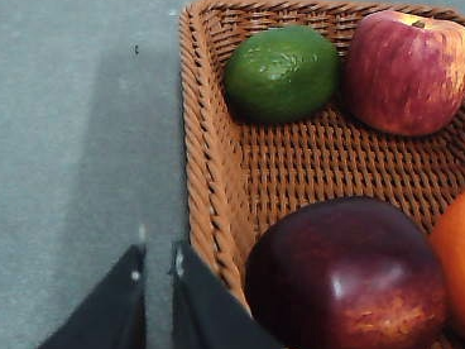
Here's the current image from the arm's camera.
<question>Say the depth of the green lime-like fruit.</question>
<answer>33.0cm</answer>
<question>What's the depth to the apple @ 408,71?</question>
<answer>31.9cm</answer>
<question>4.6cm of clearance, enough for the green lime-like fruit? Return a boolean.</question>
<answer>false</answer>
